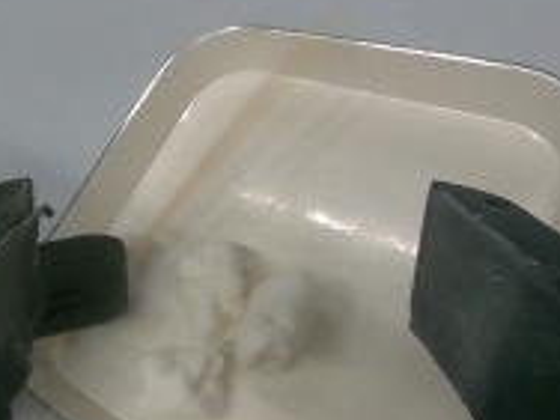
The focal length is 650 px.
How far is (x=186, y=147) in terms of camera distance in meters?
0.247

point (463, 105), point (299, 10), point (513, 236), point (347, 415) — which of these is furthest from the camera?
point (299, 10)

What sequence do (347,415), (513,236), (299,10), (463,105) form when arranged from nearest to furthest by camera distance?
1. (513,236)
2. (347,415)
3. (463,105)
4. (299,10)

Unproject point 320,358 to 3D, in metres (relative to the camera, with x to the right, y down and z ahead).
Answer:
(0.011, 0.042, 0.191)

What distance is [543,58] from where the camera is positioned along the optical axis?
217mm

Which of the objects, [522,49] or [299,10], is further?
[299,10]

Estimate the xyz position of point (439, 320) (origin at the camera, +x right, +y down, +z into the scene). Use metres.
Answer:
(0.023, 0.016, 0.102)

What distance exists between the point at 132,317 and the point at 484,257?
0.153 metres

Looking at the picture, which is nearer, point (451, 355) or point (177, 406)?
point (451, 355)

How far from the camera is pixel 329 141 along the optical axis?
226mm

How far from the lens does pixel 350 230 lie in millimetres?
208

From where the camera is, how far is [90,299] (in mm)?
203

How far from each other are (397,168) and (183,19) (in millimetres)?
130

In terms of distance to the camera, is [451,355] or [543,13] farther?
[543,13]

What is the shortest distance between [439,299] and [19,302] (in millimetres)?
60

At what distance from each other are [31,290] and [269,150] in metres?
0.151

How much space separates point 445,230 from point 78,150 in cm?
20.4

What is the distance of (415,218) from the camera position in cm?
20.3

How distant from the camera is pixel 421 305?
0.109 meters

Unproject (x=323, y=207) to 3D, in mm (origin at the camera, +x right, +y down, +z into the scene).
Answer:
(13, -1, 215)

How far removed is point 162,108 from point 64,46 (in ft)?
0.319

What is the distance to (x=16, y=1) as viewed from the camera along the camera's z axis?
347 mm

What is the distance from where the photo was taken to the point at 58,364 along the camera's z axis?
21.9cm
